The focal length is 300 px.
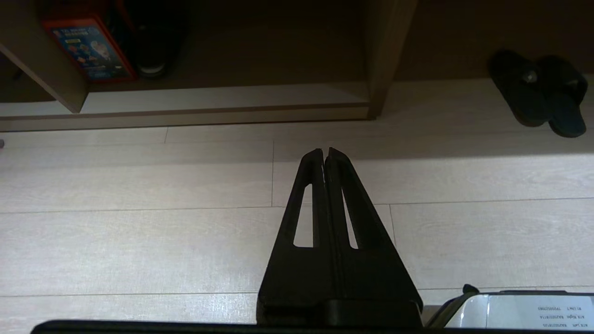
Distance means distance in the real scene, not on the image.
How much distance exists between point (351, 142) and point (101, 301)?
2.315ft

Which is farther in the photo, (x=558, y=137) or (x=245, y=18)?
(x=245, y=18)

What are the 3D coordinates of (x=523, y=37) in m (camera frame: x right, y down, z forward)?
(0.710, -0.420, 0.954)

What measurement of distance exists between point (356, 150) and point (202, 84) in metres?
0.46

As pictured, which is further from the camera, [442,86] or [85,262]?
[442,86]

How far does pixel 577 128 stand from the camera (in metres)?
0.79

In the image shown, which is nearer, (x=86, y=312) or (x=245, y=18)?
(x=86, y=312)

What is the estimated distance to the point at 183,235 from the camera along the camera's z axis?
0.73 meters

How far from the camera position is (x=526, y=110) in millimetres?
820

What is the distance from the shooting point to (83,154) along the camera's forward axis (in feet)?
2.76

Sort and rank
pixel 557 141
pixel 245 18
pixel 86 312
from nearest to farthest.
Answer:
pixel 86 312
pixel 557 141
pixel 245 18

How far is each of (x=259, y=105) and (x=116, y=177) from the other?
1.403 feet

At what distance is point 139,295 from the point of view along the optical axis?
669 millimetres

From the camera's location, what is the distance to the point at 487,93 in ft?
2.85

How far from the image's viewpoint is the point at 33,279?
0.70 meters

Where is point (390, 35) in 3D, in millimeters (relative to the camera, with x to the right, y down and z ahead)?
(187, -272, 614)

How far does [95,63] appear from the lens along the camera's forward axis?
794mm

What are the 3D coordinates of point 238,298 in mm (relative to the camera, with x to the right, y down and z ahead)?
(-131, 280, 658)

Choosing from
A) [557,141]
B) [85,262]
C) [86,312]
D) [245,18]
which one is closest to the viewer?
[86,312]

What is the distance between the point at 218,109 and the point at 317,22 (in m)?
0.41

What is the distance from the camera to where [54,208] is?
30.45 inches

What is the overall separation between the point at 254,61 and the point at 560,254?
2.908 ft

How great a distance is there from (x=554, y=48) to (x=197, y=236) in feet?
3.86
